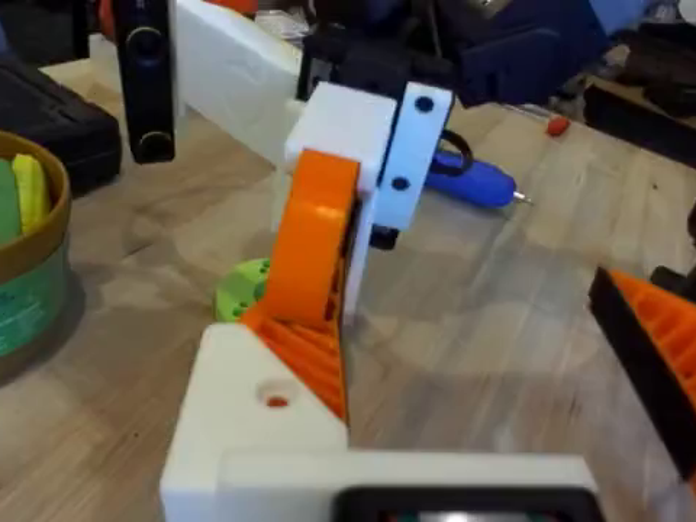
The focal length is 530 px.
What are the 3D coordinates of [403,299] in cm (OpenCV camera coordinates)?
(4.6, 3.2, 43.4)

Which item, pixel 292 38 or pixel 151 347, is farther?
pixel 292 38

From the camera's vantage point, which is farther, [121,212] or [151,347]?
[121,212]

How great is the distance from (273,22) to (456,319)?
24.38 inches

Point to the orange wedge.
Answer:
(316, 239)

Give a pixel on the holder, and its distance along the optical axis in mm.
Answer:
[235, 292], 368 mm

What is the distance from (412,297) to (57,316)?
0.850ft

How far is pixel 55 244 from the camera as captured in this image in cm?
27.4

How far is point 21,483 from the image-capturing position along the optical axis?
0.26 m

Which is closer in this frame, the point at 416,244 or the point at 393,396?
the point at 393,396

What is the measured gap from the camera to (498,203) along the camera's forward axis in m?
0.57

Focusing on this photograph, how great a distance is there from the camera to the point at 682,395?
12.0 centimetres

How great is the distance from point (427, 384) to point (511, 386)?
66 millimetres

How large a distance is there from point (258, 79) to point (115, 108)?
0.40 meters

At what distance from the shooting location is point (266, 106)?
25.6cm

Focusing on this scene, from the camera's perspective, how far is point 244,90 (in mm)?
259

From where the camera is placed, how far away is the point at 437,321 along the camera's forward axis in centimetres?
42.3

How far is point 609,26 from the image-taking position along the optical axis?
0.26 m

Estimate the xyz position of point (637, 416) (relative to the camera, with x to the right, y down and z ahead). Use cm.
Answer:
(21.4, 11.5, 38.9)
